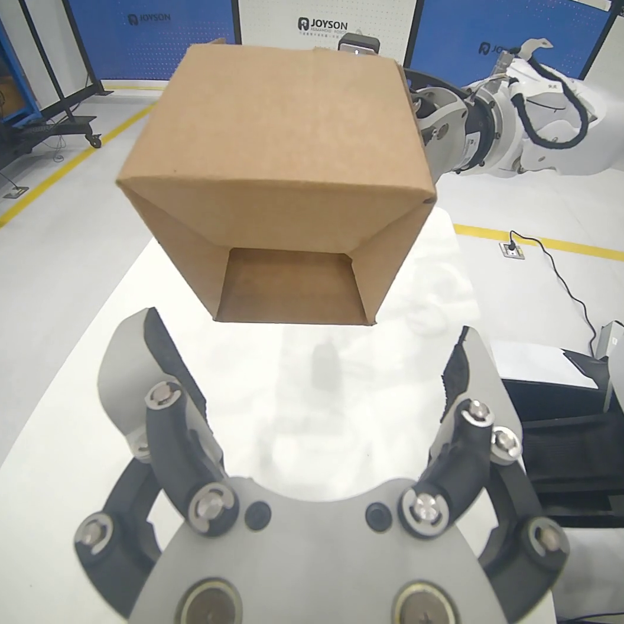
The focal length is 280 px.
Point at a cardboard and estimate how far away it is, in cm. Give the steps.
Location: (279, 174)
Endpoints: (118, 179), (434, 191)
Size in the image = √((434 − 118)² + (191 − 179)²) = 316 px
True size ≈ 7.6 cm
Distance from the camera = focal length × true size ÷ size in the image = 280 × 7.6 ÷ 316 = 6.7 cm
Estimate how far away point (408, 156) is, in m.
0.073
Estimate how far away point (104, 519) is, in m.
0.065
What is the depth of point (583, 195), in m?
2.013
